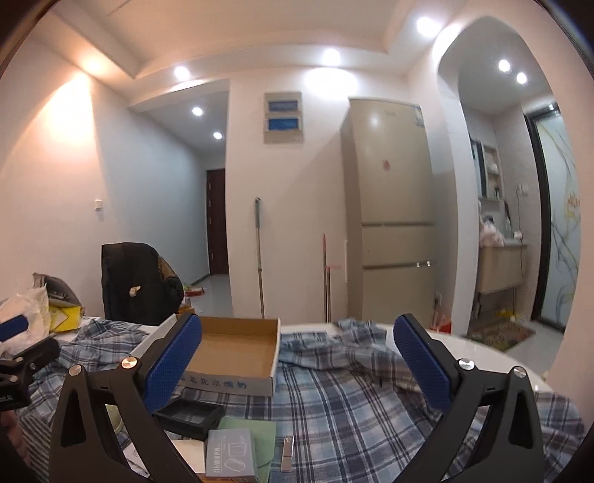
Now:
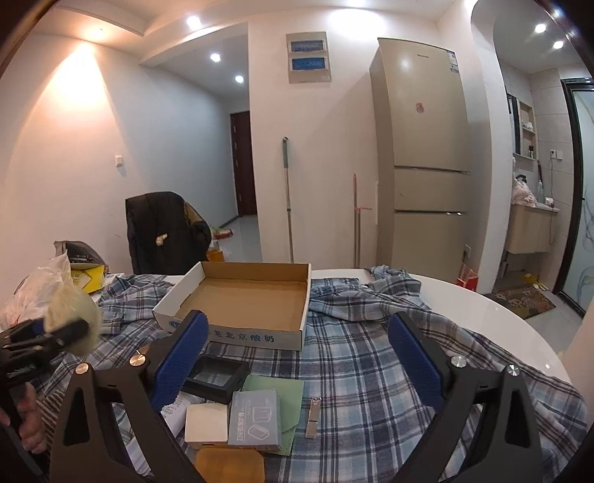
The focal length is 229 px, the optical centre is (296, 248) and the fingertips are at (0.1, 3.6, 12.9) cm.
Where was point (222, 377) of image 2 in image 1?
[199, 417]
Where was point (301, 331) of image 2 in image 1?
[272, 378]
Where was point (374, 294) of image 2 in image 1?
[341, 344]
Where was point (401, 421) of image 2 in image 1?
[374, 452]
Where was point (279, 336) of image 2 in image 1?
[251, 382]
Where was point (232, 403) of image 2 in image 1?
[209, 439]
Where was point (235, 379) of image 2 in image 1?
[211, 419]
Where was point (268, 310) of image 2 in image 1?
[240, 360]
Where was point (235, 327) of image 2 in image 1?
[209, 374]
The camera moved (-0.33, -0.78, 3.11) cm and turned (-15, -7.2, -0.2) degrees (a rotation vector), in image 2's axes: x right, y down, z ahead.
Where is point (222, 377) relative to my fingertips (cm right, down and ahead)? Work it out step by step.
In image 1: (199, 417)
Lens distortion: too large to triangulate
Depth: about 24.1 cm
Right of the camera: about -9.1 cm
Down from the camera: about 16.1 cm
From the fingertips = (right, down, depth) - fingertips = (-9.1, 16.1, 24.1) - (0.1, 3.6, 12.9) = (-9.2, 12.5, 11.2) cm
Would the fingertips close on that exact spot? no
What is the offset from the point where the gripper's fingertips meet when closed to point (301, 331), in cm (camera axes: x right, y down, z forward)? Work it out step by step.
In image 1: (272, 378)
Lens distortion: too large to triangulate
Depth: about 27.1 cm
Right of the camera: about 0.6 cm
Down from the camera: about 10.4 cm
From the fingertips = (right, down, depth) - fingertips = (0.6, 10.4, 27.1) - (0.1, 3.6, 12.9) = (0.5, 6.8, 14.2) cm
Would the fingertips close on that exact spot? no
